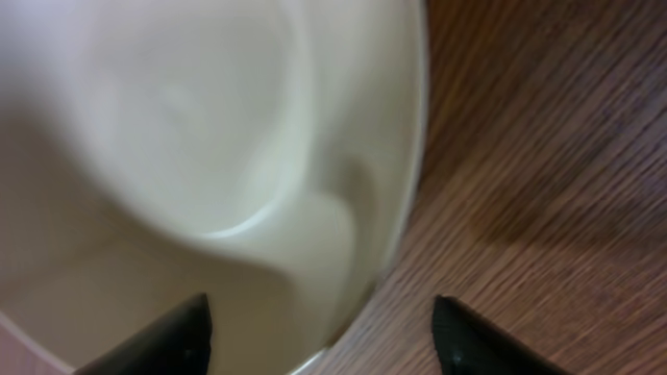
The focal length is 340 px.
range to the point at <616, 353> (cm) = 11.1
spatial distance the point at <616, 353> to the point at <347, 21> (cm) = 14.2
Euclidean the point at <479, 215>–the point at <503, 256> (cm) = 1.7
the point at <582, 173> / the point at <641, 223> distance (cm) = 2.2
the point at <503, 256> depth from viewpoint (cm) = 11.5
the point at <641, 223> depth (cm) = 10.0
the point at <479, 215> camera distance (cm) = 11.4
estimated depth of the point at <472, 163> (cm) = 11.0
